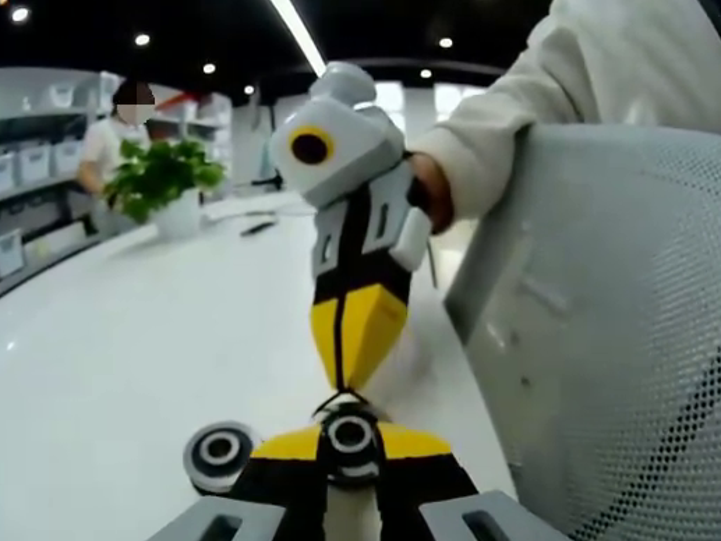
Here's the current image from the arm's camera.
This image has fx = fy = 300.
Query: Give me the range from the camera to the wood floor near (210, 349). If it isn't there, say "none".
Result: none
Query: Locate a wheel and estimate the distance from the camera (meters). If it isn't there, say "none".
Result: (350, 439), 0.12 m
